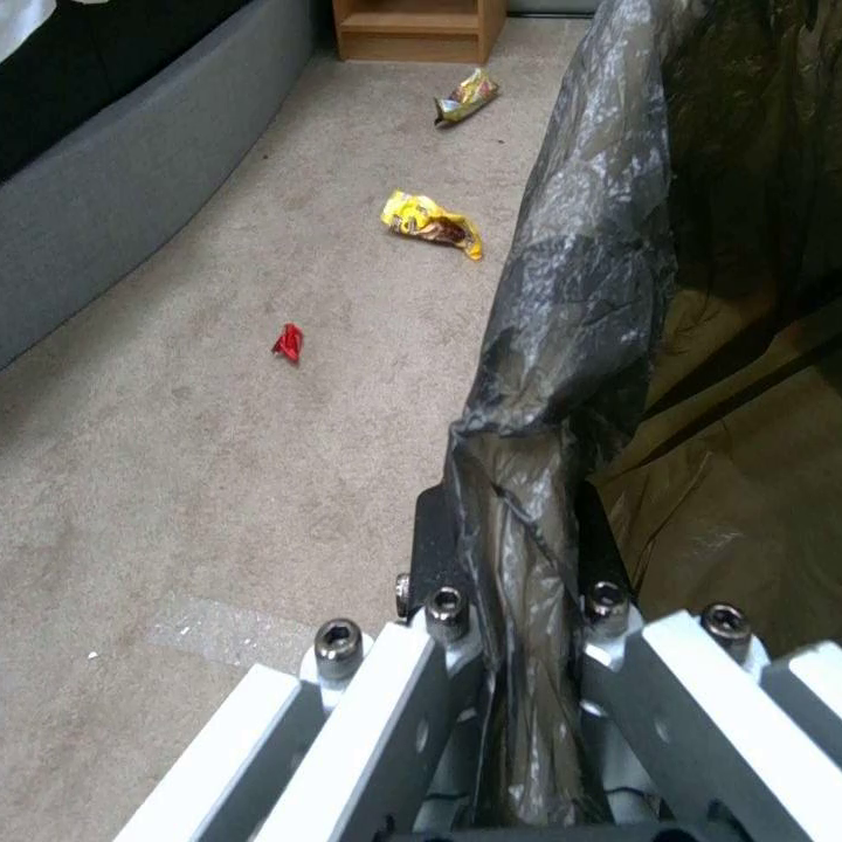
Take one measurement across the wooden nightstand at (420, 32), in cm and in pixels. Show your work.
Physical span ≈ 37.1 cm
Endpoints: (337, 32), (498, 32)
Span in pixels = 498 − 337 = 161 px
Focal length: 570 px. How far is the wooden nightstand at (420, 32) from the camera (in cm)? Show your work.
Distance from the camera = focal length × physical span / span in pixels = 570 × 37.1 / 161 = 131.3 cm
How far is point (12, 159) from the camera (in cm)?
69.4
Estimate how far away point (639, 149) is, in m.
0.119
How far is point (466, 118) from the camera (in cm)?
109.5
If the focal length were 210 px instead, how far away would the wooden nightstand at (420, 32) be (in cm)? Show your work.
Distance from the camera = focal length × physical span / span in pixels = 210 × 37.1 / 161 = 48.4 cm
